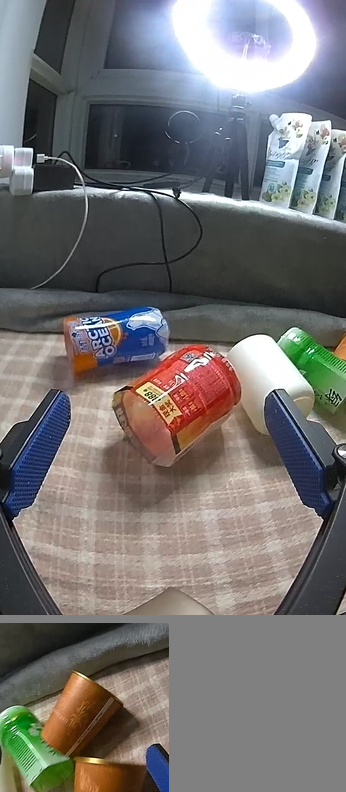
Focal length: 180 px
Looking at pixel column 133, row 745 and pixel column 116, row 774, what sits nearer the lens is pixel column 116, row 774.
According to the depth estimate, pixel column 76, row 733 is 19 centimeters from the camera.
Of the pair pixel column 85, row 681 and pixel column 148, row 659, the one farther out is pixel column 148, row 659.
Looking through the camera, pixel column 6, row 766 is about 24 centimeters away.
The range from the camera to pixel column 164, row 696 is 21 centimeters.
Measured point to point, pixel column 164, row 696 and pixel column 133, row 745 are 7 centimeters apart.
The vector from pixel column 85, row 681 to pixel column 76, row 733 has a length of 6 centimeters.
